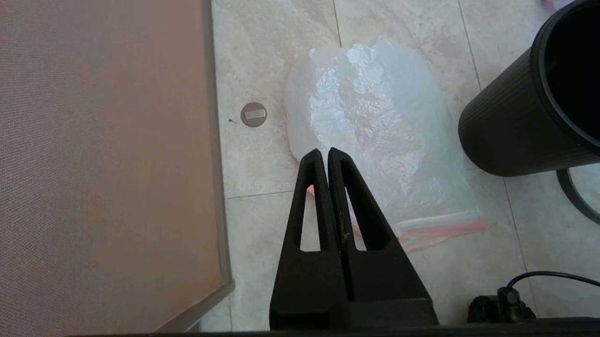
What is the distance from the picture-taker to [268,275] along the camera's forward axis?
0.626m

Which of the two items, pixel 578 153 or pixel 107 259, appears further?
pixel 578 153

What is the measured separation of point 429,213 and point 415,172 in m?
0.106

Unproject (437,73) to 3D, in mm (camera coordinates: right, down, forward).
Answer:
(336, -241, 732)

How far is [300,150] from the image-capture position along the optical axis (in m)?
0.580

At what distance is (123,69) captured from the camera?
0.361 meters

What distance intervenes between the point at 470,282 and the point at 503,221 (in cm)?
14.9

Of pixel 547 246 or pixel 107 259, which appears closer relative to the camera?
pixel 107 259

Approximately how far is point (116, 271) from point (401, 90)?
509 millimetres

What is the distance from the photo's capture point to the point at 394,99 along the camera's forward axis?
1.803ft

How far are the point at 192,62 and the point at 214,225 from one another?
30.8 cm

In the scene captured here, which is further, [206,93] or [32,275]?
[206,93]

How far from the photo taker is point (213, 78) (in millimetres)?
691

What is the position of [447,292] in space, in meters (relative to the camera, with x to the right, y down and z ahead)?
(0.306, 0.243, 0.622)

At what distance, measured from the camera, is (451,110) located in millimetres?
705

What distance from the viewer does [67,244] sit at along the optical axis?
0.803 ft

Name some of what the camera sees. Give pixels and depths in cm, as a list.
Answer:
- new bag (375, 135): 54.0 cm

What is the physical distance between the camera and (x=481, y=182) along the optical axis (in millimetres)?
660
